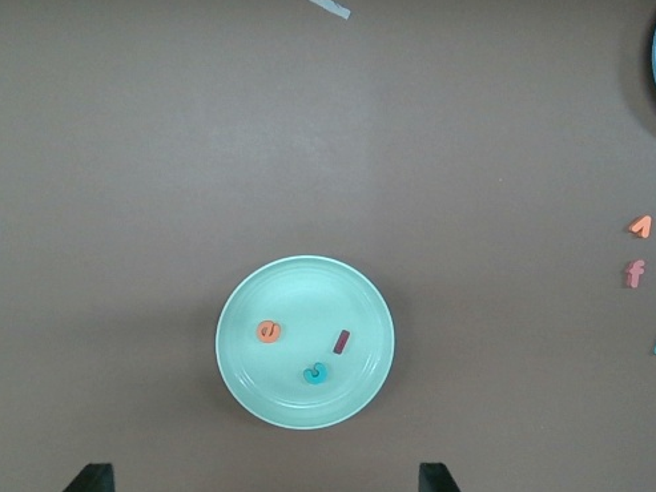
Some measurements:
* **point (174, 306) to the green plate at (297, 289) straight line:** 5in
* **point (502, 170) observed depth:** 24in
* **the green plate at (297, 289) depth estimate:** 23in
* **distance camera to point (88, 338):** 22in
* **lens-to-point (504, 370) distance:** 24in
